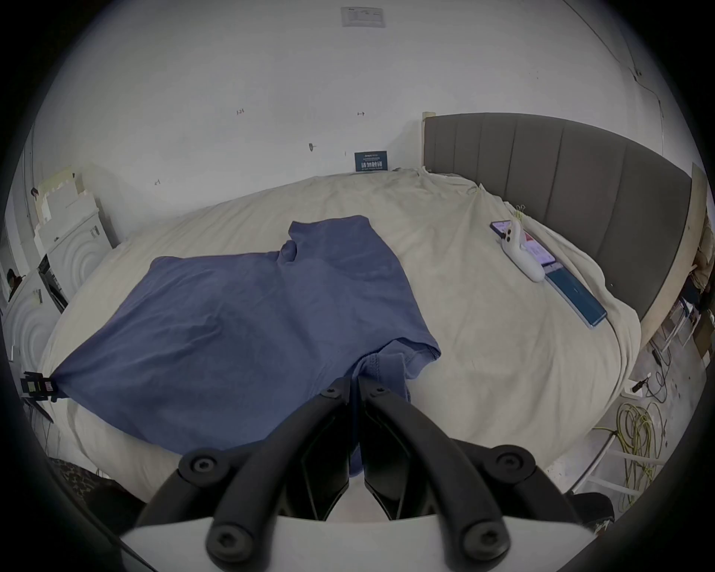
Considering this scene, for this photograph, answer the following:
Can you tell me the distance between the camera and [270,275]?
0.315 m

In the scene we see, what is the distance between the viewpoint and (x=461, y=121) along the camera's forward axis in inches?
22.36

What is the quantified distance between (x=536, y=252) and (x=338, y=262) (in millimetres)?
388

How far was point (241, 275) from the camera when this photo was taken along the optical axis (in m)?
0.323

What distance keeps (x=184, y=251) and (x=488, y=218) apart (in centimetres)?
81.0

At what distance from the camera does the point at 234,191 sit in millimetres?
973

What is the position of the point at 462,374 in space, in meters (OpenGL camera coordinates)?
(0.109, -0.091, -0.191)

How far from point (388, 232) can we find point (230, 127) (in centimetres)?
106.9

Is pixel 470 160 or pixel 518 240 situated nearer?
pixel 518 240

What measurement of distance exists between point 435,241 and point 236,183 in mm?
1107

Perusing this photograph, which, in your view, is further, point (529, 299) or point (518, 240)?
point (518, 240)

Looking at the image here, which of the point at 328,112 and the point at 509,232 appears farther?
the point at 328,112

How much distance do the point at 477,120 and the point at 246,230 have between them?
2.634 feet

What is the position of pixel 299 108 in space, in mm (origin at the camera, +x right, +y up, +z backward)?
(-290, 890, -784)

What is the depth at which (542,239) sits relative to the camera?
1.108ft

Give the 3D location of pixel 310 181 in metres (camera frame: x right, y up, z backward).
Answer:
(-0.234, 0.517, -0.940)

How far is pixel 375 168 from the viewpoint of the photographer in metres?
1.053

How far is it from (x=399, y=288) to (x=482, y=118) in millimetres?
670

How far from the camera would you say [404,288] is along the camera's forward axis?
26.8cm

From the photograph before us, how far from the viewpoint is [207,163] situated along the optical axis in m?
0.834

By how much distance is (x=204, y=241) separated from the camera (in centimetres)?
48.5

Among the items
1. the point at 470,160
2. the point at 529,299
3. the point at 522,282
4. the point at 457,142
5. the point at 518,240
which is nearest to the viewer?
the point at 529,299

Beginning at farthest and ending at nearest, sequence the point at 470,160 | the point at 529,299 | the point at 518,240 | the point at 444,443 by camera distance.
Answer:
the point at 470,160 > the point at 518,240 > the point at 529,299 > the point at 444,443
